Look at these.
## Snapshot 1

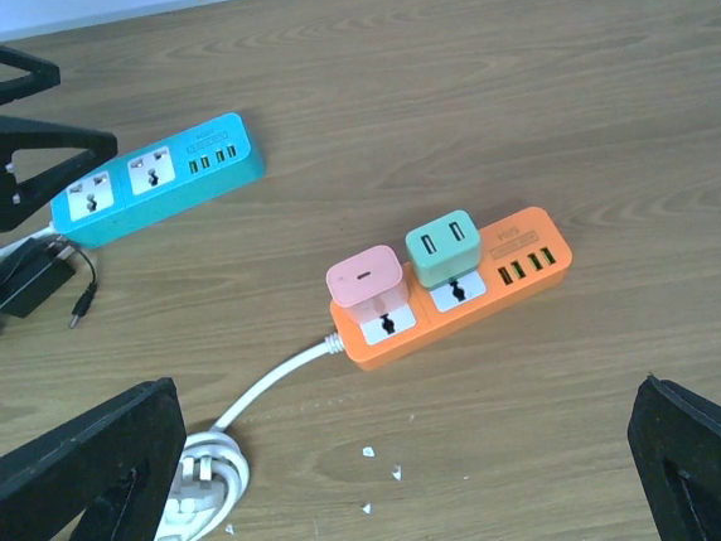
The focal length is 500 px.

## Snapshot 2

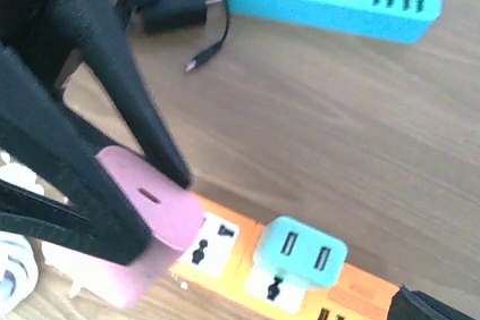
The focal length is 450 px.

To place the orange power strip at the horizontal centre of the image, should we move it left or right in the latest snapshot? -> left
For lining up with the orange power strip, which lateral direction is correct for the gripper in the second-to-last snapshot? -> right
